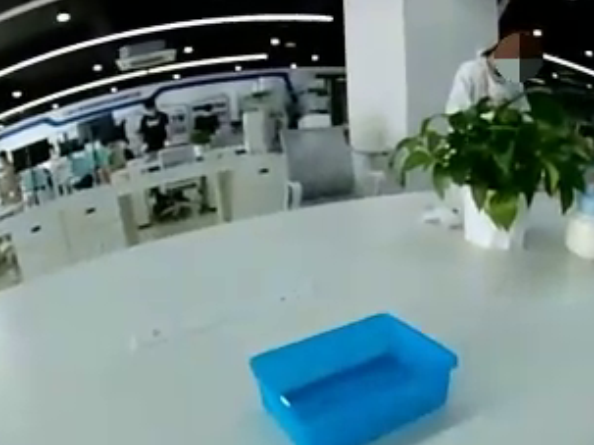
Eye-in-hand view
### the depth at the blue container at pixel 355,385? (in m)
0.40m

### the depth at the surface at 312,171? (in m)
2.71m

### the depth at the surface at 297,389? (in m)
0.40m

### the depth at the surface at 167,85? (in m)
5.48m

